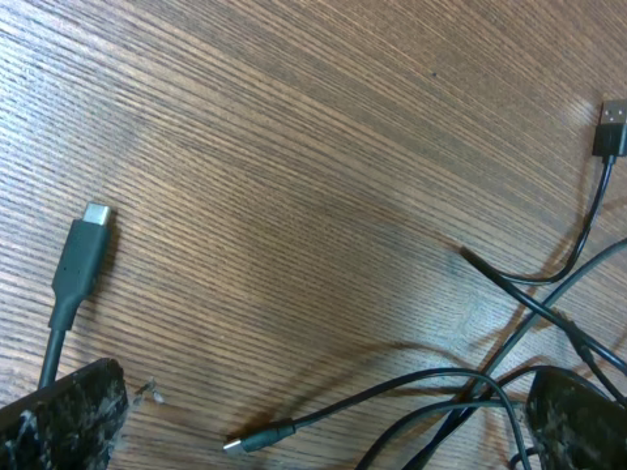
farther one between the spot at pixel (572, 132) and the spot at pixel (362, 148):
The spot at pixel (572, 132)
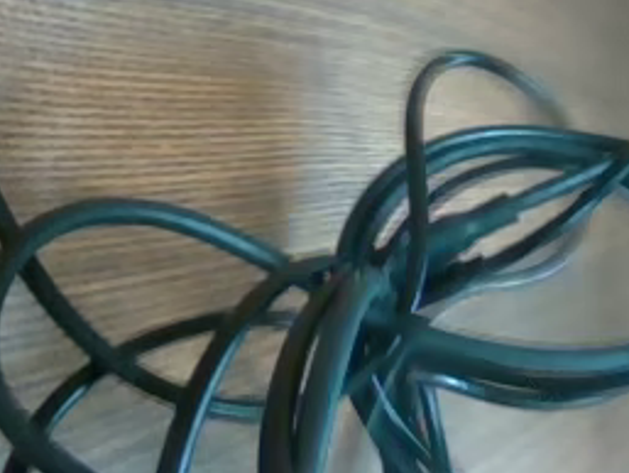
farther one between the spot at pixel (297, 172) and the spot at pixel (138, 290):
The spot at pixel (297, 172)
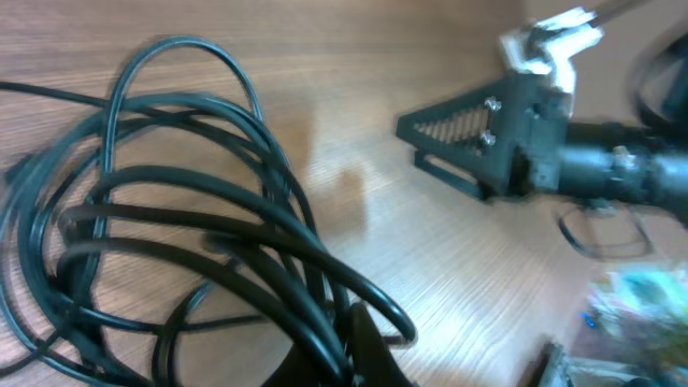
farther one between the spot at pixel (396, 242) and the spot at pixel (573, 237):
The spot at pixel (573, 237)
